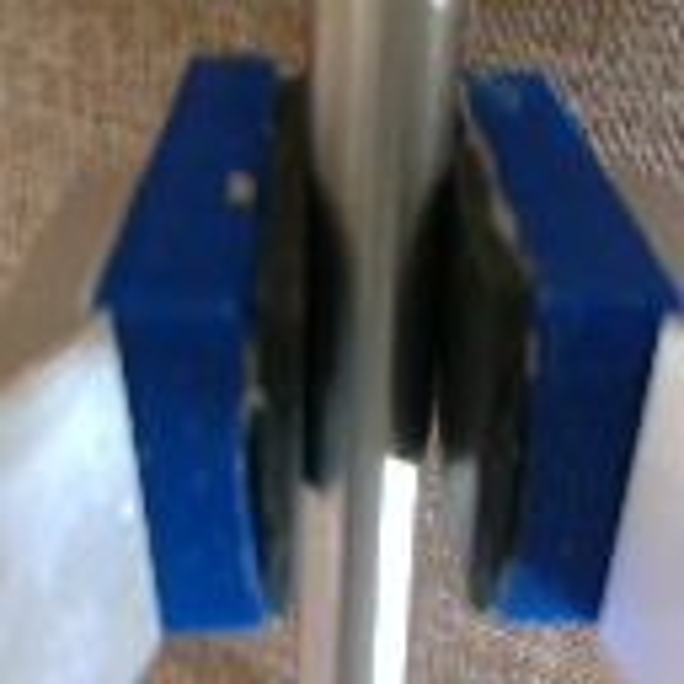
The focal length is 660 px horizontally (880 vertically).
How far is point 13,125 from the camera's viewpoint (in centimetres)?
33.4

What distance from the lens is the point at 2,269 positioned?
36.4 cm
